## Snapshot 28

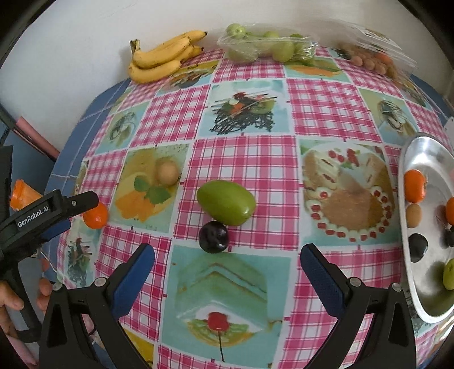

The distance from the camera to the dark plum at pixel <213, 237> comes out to 5.5 inches.
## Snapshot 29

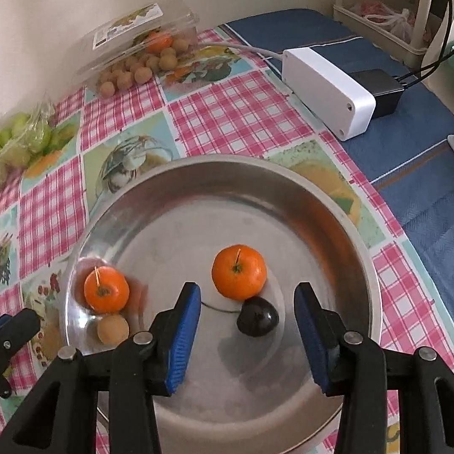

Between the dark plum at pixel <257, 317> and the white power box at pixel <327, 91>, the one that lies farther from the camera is the white power box.
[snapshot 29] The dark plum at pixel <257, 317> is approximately 1.0 inches in width.
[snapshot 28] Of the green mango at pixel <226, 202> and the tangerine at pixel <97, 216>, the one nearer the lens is the green mango.
